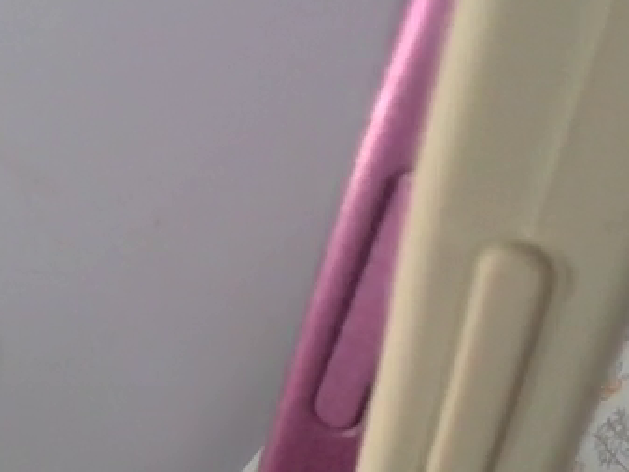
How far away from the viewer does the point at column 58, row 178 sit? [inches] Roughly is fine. 27 inches.
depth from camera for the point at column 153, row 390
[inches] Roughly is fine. 30 inches.
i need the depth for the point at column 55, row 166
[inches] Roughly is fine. 27 inches.
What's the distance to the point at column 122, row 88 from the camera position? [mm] 674 millimeters.
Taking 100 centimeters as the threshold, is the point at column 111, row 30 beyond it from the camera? No.
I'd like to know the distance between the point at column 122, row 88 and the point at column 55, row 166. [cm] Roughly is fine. 8 centimeters.
